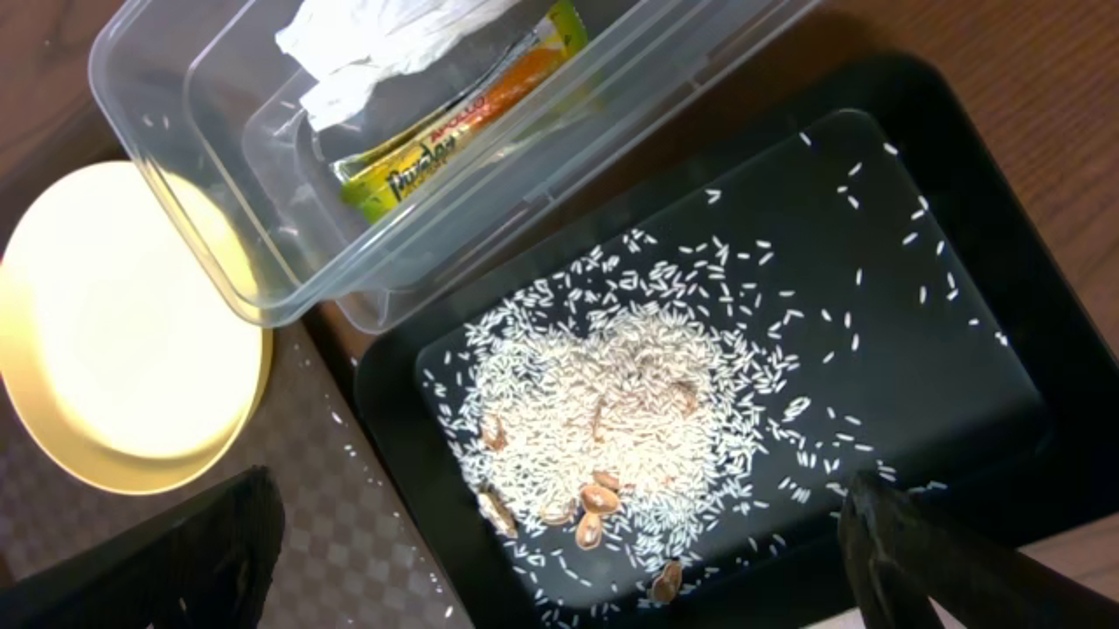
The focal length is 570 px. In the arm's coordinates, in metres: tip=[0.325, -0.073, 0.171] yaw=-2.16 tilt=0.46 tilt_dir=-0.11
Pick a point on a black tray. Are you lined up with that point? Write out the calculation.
Black tray: at (1023, 495)
Where the gripper would land: (640, 377)
Gap right in the image: about 0.155 m
Gap up in the image: about -0.042 m
Image right, in the arm's axes = (cos(yaw), sin(yaw)) = (cos(-2.16), sin(-2.16)) = (-0.556, -0.831)
Image up, in the arm's axes = (-sin(yaw), cos(yaw)) = (0.831, -0.556)
Move = gap right * image right + gap up * image up = 0.155 * (-0.556, -0.831) + (-0.042) * (0.831, -0.556) = (-0.121, -0.105) m
Goal = tip + move = (0.325, -0.073) + (-0.121, -0.105) = (0.204, -0.178) m
Distance to move = sqrt((-0.121)^2 + (-0.105)^2) = 0.160 m
Lined up (within 0.02 m)? 0.160 >= 0.02, so no
